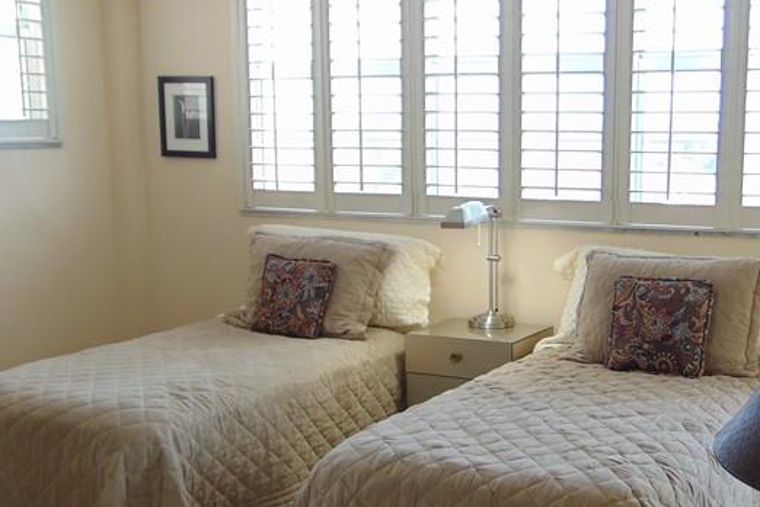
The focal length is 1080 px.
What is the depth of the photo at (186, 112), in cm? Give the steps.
Opposite edges: (186, 75), (186, 158)
Physical size ≈ 40.9 cm
Size in pixels = 158 - 75 = 83 px
Depth = focal length × physical size / size in pixels = 1080 × 40.9 / 83 = 532.2 cm
